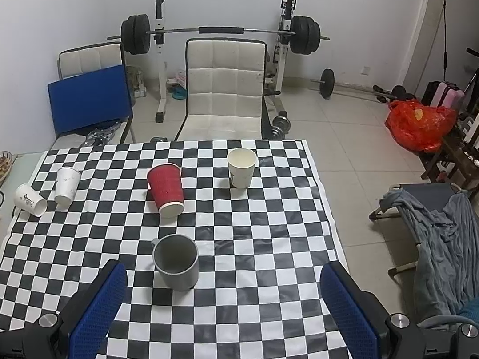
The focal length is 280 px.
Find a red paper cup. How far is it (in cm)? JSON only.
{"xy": [166, 189], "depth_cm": 61.2}
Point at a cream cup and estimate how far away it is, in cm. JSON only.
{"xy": [241, 168], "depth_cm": 64.0}
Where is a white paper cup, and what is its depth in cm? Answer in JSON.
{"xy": [30, 200], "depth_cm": 59.1}
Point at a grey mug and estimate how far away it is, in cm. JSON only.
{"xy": [176, 262], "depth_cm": 52.3}
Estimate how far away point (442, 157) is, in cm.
169.2
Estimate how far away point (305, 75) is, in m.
2.44
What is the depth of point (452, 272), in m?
1.00
